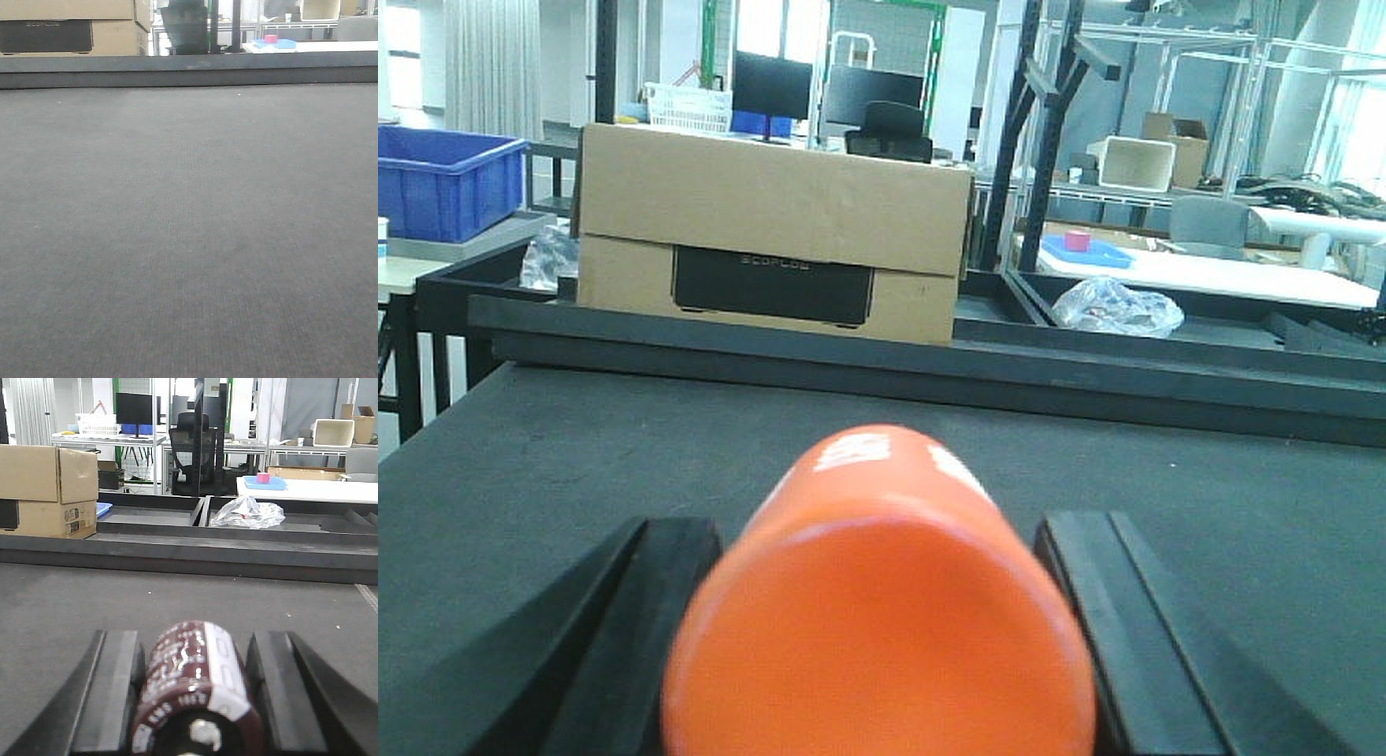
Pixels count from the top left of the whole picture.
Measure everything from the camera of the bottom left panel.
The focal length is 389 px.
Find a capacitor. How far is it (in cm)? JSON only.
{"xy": [195, 694], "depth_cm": 8.3}
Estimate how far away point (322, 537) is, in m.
1.130
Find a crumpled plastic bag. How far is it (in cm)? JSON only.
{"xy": [249, 512], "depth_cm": 152.3}
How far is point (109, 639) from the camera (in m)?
0.106
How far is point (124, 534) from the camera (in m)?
1.166
